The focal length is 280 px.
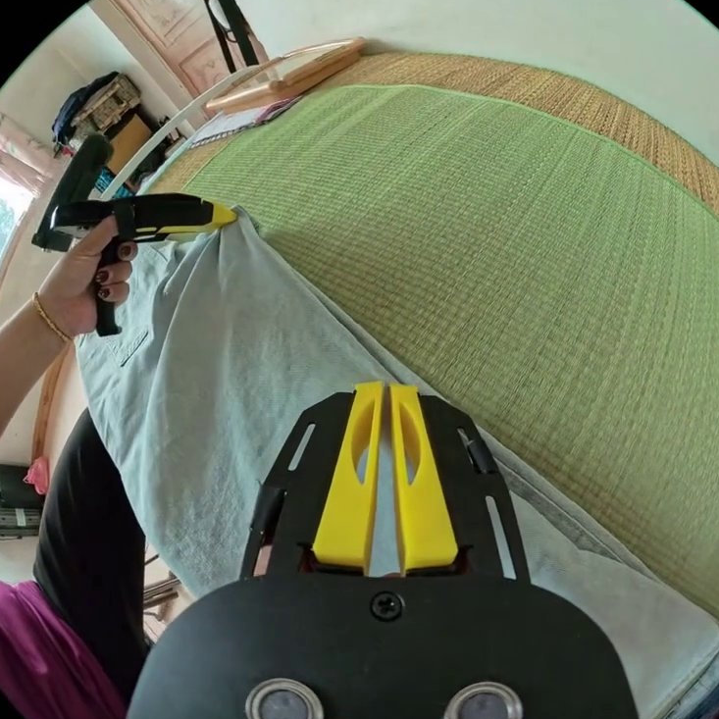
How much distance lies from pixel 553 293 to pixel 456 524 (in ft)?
0.551

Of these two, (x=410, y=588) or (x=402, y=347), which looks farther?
(x=402, y=347)

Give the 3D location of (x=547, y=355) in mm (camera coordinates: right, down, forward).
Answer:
(116, -5, 145)

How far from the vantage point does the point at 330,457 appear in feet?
0.273

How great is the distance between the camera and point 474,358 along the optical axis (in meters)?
0.160

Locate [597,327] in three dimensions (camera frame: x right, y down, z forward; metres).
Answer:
(0.156, -0.027, 0.139)

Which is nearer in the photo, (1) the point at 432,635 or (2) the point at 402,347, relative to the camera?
(1) the point at 432,635

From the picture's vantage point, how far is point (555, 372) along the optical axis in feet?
0.464

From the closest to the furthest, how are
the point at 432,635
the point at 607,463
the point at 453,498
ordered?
1. the point at 432,635
2. the point at 453,498
3. the point at 607,463

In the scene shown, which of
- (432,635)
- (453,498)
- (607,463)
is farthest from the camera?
(607,463)

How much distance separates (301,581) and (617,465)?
7.22 inches

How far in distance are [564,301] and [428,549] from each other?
0.582ft

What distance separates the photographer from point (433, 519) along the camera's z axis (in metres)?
0.062

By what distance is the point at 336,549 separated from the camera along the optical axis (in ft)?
0.185

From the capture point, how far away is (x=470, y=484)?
2.78 inches

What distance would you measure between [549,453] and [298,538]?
146 mm

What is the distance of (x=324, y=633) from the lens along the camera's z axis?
35 millimetres

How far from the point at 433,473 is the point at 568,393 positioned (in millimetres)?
122

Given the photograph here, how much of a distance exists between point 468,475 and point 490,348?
0.107 m

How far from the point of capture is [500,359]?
6.08 inches

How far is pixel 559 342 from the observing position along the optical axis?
145 millimetres

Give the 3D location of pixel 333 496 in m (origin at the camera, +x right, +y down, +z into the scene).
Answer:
(-0.008, 0.038, 0.070)

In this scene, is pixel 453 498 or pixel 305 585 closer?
pixel 305 585
